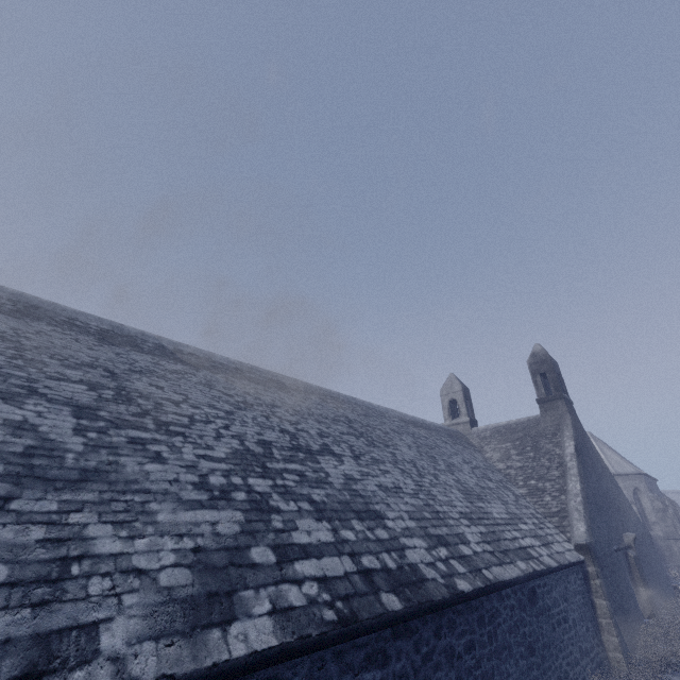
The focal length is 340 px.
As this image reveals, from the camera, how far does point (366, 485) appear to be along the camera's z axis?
7812 mm

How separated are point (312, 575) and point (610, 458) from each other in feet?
135

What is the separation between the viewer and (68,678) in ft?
8.02

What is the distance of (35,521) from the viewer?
342 cm

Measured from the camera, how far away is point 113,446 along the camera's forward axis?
5043 millimetres

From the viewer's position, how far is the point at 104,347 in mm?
8398

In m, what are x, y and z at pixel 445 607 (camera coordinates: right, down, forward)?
(1.68, 4.25, 5.40)

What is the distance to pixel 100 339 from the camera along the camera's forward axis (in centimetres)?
880

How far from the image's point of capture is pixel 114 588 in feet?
10.4

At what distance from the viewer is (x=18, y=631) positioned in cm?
256

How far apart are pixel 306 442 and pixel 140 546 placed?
5070 millimetres

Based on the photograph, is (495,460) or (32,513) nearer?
(32,513)

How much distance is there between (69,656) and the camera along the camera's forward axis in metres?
2.56

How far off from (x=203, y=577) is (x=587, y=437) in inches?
812

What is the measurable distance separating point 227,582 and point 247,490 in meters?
1.78

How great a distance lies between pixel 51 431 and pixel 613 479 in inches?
949

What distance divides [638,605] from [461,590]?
1416 cm

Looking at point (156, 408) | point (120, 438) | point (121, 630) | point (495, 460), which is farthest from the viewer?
point (495, 460)

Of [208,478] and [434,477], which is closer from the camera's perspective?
[208,478]

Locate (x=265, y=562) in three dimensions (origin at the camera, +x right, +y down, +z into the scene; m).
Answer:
(-0.95, 2.82, 4.31)

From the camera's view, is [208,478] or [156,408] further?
[156,408]

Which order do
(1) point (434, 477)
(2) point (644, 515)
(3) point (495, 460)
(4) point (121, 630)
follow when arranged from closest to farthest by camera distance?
(4) point (121, 630), (1) point (434, 477), (3) point (495, 460), (2) point (644, 515)

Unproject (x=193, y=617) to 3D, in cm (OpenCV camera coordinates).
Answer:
(-140, 267, 327)
